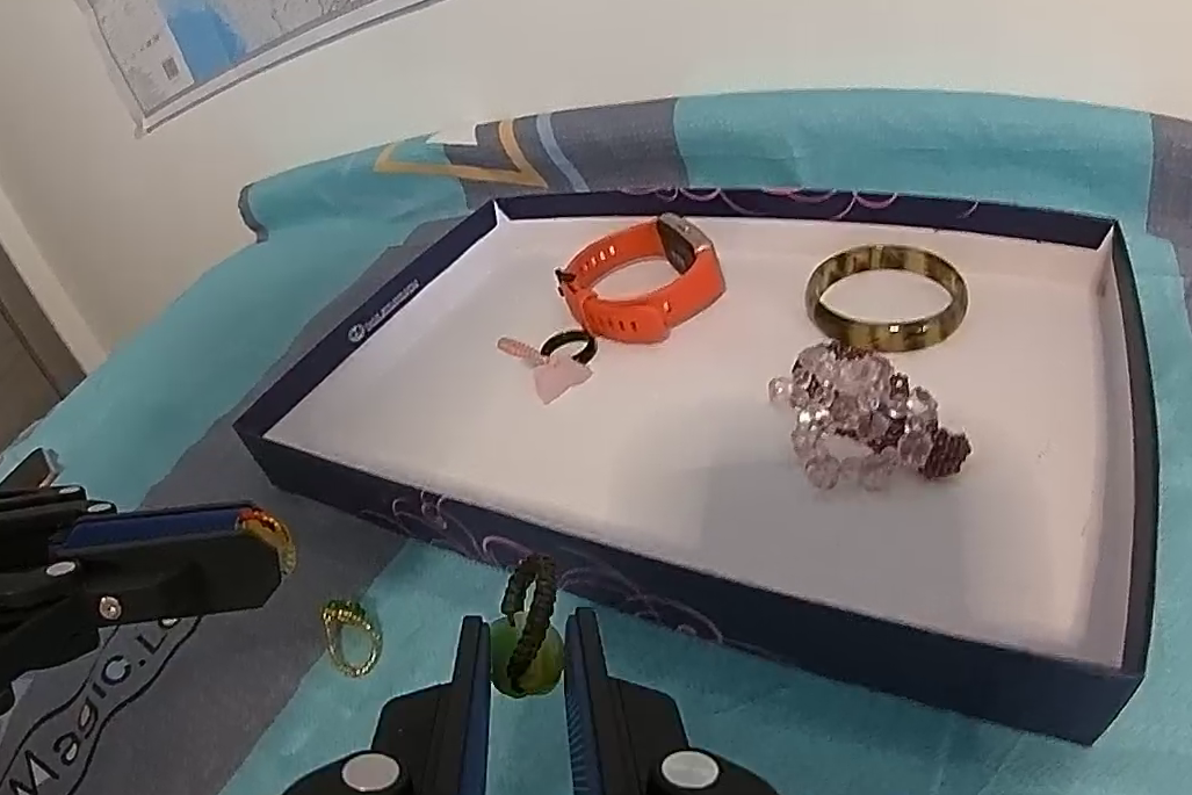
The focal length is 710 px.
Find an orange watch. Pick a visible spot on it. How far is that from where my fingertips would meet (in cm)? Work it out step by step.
Where the fingertips would meet: pixel (528, 657), depth ≈ 12.9 cm
Orange watch: pixel (648, 316), depth ≈ 25.2 cm
Ahead = object depth − fingertip depth = 25.2 − 12.9 = 12.3 cm
Right of the fingertips ≈ 4.5 cm
Down from the fingertips ≈ -8.9 cm
Distance = √(ahead² + right² + down²) = √(12.3² + 4.5² + (-8.9)²) = 15.8 cm
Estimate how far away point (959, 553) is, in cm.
15.5
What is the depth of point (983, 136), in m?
0.256
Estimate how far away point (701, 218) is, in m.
0.292
